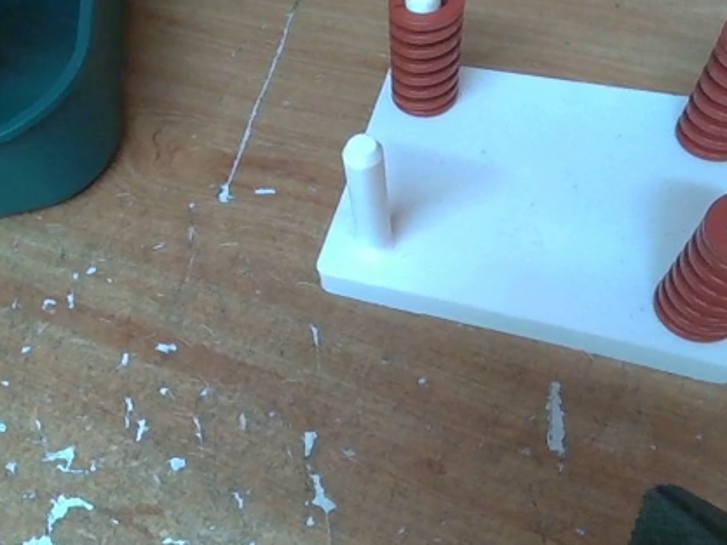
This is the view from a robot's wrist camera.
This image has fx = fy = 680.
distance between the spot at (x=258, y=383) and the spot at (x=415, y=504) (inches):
3.0
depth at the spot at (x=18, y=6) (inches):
15.3
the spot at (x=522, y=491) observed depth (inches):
9.4
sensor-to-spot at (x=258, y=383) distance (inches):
10.4
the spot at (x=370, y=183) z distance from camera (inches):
9.1
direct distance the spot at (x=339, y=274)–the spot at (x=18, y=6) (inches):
11.0
